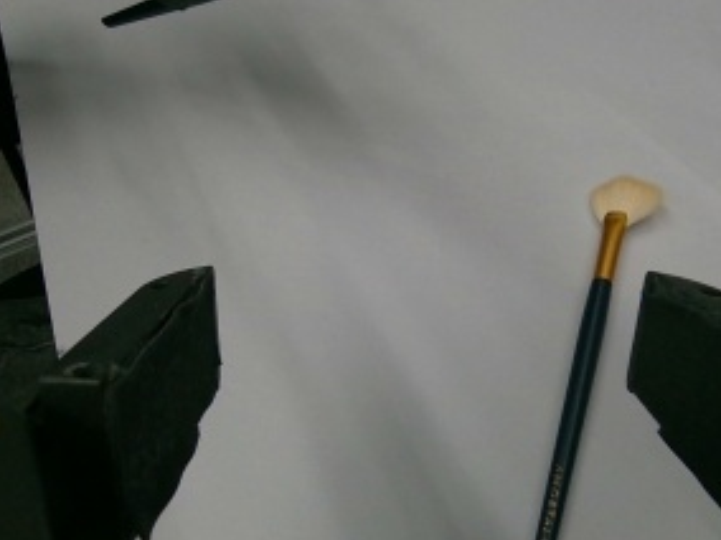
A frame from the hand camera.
Tell which is farther away: point (305, 199) or point (554, 21). Answer: Point (554, 21).
In terms of depth, which comes first from the camera: point (171, 90) or point (359, 150)? Answer: Point (359, 150).
Is it point (374, 54) or point (8, 239) that's closer to the camera? Answer: Point (374, 54).
Need depth of point (181, 102) from the camera. [inches] Answer: Approximately 12.3 inches.
What is the Euclidean distance between point (181, 102) and point (305, 199) in inches? Answer: Approximately 4.5 inches.
